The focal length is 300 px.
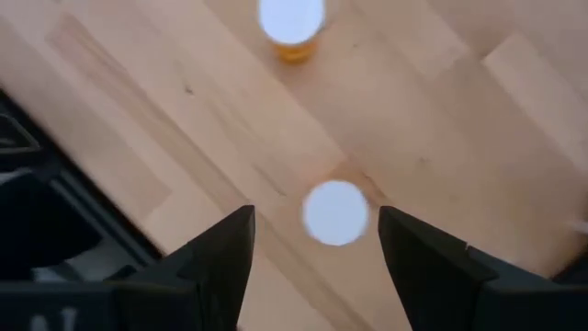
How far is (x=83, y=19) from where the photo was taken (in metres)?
0.27

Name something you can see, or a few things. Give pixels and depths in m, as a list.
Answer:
- white-capped bottle (335, 213): 0.206 m

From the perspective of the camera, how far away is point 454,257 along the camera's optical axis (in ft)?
0.22

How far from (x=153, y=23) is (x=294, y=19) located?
147 mm

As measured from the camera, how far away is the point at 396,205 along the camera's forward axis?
27.1cm

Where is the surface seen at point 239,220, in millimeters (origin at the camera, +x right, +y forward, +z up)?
(-16, 89, -16)

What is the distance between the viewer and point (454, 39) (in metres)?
0.26

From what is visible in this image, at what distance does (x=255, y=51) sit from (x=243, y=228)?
0.715 ft

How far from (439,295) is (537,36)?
0.29 meters

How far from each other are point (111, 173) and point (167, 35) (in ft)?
0.45

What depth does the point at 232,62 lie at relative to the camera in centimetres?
26.6

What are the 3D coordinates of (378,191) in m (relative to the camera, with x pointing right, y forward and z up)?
(0.077, 0.270, -0.023)

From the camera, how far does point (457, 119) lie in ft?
0.86

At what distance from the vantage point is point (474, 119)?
0.26 meters

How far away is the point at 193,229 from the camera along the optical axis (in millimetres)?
278
